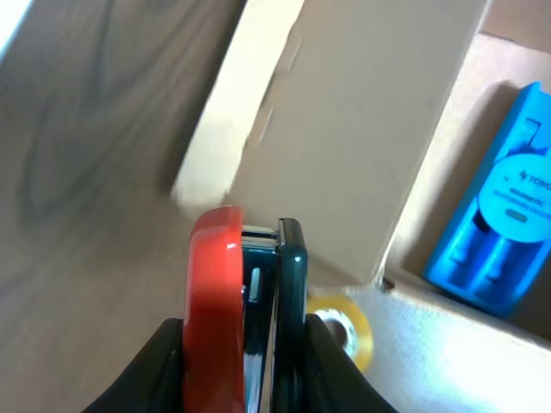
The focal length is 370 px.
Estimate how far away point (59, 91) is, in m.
0.318
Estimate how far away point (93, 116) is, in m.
0.310
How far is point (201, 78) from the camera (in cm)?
29.6
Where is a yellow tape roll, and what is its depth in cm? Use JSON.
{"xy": [338, 310], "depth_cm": 24.9}
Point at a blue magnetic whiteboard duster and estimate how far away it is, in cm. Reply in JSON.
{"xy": [542, 158], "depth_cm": 22.3}
